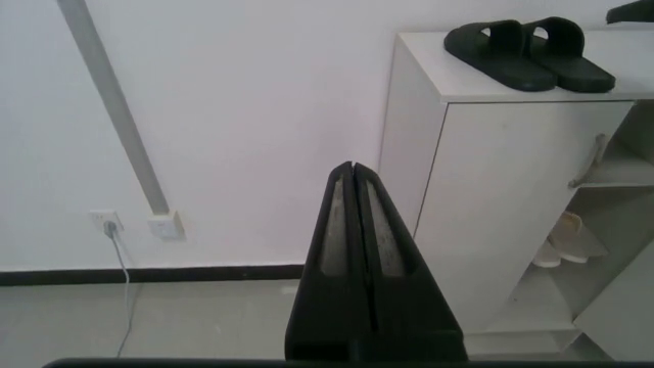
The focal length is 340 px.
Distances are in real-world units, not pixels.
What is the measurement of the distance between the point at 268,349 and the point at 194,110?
2.321 feet

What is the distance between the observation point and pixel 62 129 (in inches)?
30.19

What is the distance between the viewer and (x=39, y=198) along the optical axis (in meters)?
0.881

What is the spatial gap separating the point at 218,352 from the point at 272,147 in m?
0.605

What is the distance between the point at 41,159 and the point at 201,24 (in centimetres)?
54.6

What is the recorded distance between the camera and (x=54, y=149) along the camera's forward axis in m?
0.796

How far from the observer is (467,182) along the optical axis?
20.91 inches

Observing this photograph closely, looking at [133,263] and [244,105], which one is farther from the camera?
[133,263]

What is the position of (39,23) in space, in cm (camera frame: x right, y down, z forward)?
(-55.0, -32.0, 63.6)

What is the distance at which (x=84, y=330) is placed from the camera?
3.288 feet

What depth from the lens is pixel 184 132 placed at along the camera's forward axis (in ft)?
2.588

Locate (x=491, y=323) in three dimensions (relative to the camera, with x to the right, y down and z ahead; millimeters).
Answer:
(465, 375, 909)

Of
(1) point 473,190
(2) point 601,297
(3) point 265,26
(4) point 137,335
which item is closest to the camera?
(1) point 473,190

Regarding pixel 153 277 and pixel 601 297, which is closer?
pixel 601 297

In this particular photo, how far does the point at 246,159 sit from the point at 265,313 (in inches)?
20.30

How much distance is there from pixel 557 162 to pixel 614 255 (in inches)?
17.87

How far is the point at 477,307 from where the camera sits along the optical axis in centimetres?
80.7

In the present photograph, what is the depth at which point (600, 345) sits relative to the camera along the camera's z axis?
0.824m

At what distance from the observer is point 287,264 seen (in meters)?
1.094

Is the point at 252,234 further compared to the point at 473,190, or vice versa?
the point at 252,234

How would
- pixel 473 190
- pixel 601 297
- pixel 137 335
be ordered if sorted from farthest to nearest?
pixel 137 335
pixel 601 297
pixel 473 190

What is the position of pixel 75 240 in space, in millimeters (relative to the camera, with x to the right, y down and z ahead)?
(-744, 157, 983)

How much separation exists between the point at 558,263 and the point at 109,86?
3.554ft
